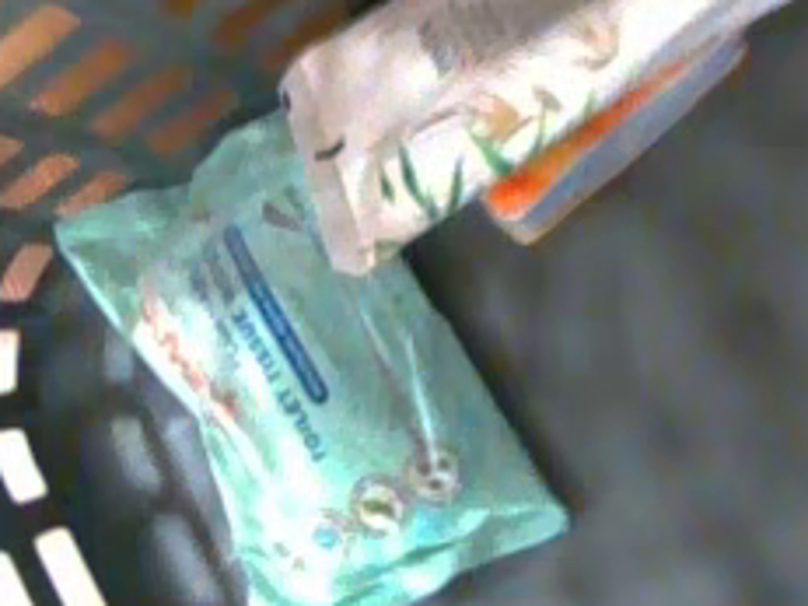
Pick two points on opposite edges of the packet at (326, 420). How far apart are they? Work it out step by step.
Actual size ~ 12.1 cm
Edge pixels: (203, 166), (414, 601)
Size in pixels = sqrt((414 - 203)**2 + (601 - 166)**2) = 483 px
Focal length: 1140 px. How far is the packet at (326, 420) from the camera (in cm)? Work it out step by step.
Depth = focal length * actual size / size in pixels = 1140 * 12.1 / 483 = 28.6 cm
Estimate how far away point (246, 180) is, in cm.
29.2
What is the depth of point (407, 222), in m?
0.228
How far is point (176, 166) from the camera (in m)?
0.305
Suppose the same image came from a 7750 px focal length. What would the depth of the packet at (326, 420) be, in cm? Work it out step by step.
Depth = focal length * actual size / size in pixels = 7750 * 12.1 / 483 = 194.2 cm
